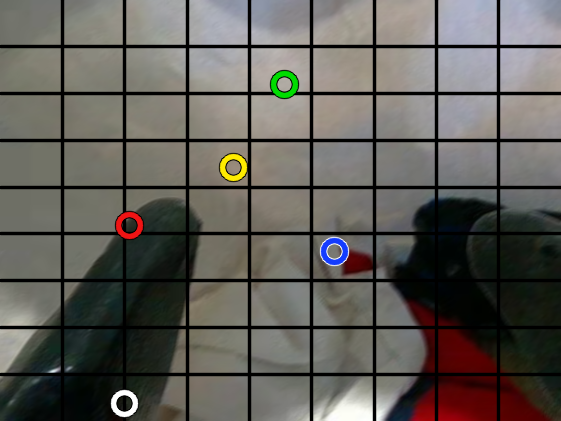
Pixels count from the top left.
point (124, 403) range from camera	65 mm
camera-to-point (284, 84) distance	231 mm
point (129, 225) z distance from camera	85 mm
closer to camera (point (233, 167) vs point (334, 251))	point (334, 251)
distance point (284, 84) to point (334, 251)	93 mm
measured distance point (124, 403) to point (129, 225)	33 mm
